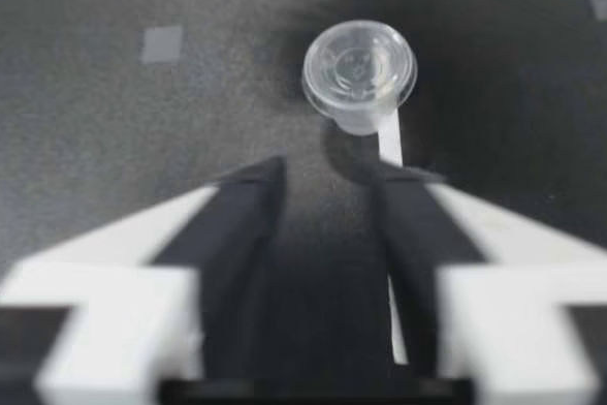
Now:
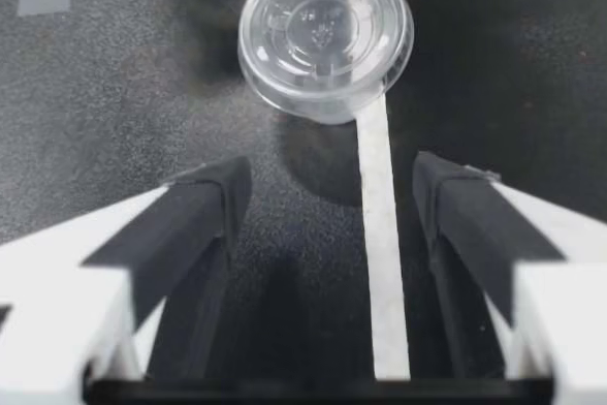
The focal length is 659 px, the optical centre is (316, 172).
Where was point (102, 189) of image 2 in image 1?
[204, 174]
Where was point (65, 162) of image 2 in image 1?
[178, 157]
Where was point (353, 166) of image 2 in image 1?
[375, 156]
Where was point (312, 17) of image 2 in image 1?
[351, 59]
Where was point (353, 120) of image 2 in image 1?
[376, 124]
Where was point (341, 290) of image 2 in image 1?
[370, 236]
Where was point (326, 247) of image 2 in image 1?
[360, 209]
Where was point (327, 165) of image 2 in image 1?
[360, 157]
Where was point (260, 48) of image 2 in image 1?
[316, 75]
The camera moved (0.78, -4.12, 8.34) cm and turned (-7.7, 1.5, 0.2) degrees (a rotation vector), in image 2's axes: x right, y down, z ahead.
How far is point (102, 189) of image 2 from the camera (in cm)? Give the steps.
Match in image 1: (204, 174)
Lens distortion: small
Corrected for the turn = (204, 174) rotated by (7.7, -1.5, -0.2) degrees = (185, 85)
Disparity in y = 85 - 189 = -104 px
Pixels from centre = 85 - 172 = -87 px
Depth = (focal length * move down - pixels from centre * move ahead) / disparity = (659 * (-4.12) - (-87) * 8.34) / (-104) = (-2715.08 - (-725.58)) / (-104) = -1989.5 / (-104) = 19.1 cm
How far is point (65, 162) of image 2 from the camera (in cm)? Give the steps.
Match in image 1: (178, 157)
Lens distortion: small
Corrected for the turn = (178, 157) rotated by (7.7, -1.5, -0.2) degrees = (158, 68)
Disparity in y = 68 - 162 = -94 px
Pixels from centre = 68 - 172 = -104 px
Depth = (focal length * move down - pixels from centre * move ahead) / disparity = (659 * (-4.12) - (-104) * 8.34) / (-94) = (-2715.08 - (-867.36)) / (-94) = -1847.72 / (-94) = 19.7 cm
